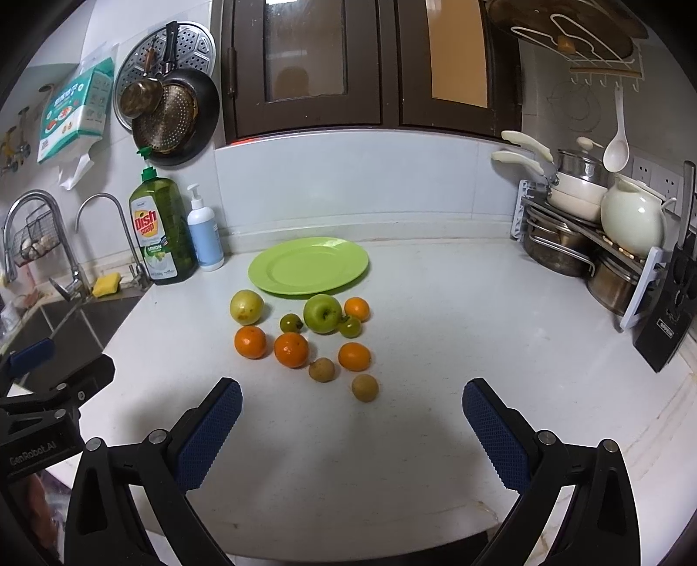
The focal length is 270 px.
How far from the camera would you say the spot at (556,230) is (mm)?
433 mm
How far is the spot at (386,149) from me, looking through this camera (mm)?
497 mm
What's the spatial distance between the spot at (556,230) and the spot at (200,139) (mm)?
761 mm
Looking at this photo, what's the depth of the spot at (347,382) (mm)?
282 mm
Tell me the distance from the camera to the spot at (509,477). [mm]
60 mm
